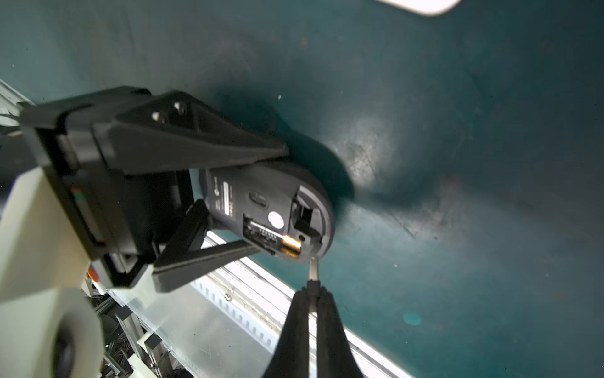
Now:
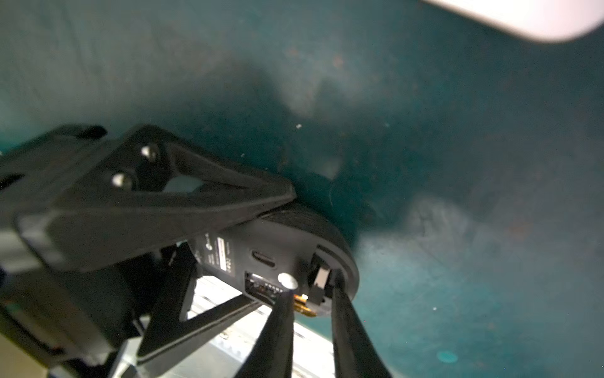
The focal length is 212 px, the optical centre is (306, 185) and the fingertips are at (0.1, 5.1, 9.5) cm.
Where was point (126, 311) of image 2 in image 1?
[149, 229]
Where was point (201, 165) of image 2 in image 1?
[216, 123]
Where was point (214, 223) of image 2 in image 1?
[220, 158]
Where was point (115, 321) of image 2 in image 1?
[142, 232]
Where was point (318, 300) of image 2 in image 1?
[299, 238]
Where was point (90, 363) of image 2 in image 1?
[120, 268]
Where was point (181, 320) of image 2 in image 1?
[190, 250]
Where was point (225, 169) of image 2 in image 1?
[232, 127]
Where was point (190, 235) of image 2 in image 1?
[202, 163]
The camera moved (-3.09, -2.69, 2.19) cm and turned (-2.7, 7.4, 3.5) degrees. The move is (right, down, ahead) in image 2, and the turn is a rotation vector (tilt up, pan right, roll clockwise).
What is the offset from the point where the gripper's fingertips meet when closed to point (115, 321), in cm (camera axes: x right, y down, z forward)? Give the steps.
In image 1: (142, 232)
Lens distortion: small
Corrected for the turn = (142, 232) rotated by (2.7, -7.4, -3.5) degrees = (99, 238)
Shift in y = 238 − 321 = -83 px
Pixels from centre = 238 − 185 = 53 px
Depth = (focal length × move down − pixels from centre × move ahead) / shift = (212 × (-2.69) − 53 × 2.19) / (-83) = (-570.28 − 116.07) / (-83) = -686.35 / (-83) = 8.3 cm
Right of the camera ≈ -7.5 cm
Down from the camera ≈ 5.0 cm
Offset = (right, down, depth) − fingertips = (-7.5, 5.0, 8.3) − (0.1, 5.1, 9.5) = (-7.6, -0.1, -1.2) cm
Would the fingertips close on that exact spot? no
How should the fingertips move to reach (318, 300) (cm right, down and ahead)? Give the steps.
In image 1: (299, 238)
Lens distortion: small
Corrected for the turn = (299, 238) rotated by (2.7, -7.4, -3.5) degrees = (275, 229)
Shift in y = 229 − 300 = -71 px
Pixels from centre = 229 − 185 = 44 px
Depth = (focal length × move down − pixels from centre × move ahead) / shift = (212 × (-2.69) − 44 × 2.19) / (-71) = (-570.28 − 96.36) / (-71) = -666.64 / (-71) = 9.4 cm
Right of the camera ≈ 0.5 cm
Down from the camera ≈ 4.7 cm
Offset = (right, down, depth) − fingertips = (0.5, 4.7, 9.4) − (0.1, 5.1, 9.5) = (0.4, -0.4, -0.1) cm
Would the fingertips close on that exact spot? yes
